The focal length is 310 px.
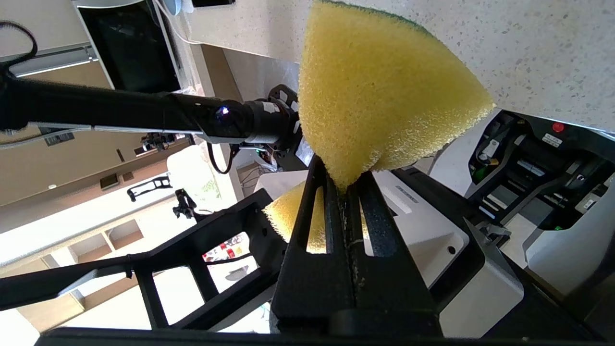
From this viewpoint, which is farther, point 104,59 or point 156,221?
point 156,221

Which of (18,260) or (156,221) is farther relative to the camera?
(156,221)

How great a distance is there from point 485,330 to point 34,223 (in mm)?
3569

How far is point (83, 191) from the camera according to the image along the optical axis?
117.36 inches

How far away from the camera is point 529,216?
3.351 feet

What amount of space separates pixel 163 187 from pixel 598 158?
2.638 m

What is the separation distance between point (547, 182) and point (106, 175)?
351.6 cm

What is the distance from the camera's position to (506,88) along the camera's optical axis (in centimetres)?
27.1

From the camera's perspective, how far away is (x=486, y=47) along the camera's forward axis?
0.892ft

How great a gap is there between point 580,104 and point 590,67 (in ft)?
0.087

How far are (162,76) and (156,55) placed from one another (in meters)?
0.088

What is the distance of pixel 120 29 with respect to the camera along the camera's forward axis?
1.217 m

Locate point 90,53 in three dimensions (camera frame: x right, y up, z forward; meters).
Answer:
(-1.026, 0.571, 1.433)

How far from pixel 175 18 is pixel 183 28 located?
6.9cm

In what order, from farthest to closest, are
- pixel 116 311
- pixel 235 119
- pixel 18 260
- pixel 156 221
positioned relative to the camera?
1. pixel 156 221
2. pixel 116 311
3. pixel 18 260
4. pixel 235 119

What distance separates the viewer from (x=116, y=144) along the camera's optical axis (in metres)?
2.978

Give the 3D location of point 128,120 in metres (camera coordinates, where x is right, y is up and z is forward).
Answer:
(-0.264, 0.078, 0.447)

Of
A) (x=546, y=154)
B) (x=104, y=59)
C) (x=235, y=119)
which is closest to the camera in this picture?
(x=235, y=119)

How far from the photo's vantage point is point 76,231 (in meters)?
2.977

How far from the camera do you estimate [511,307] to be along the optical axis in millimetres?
351

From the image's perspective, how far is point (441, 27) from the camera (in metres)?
0.299

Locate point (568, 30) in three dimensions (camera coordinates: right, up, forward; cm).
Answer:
(18.7, 10.4, 22.1)

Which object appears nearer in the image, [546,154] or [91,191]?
[546,154]
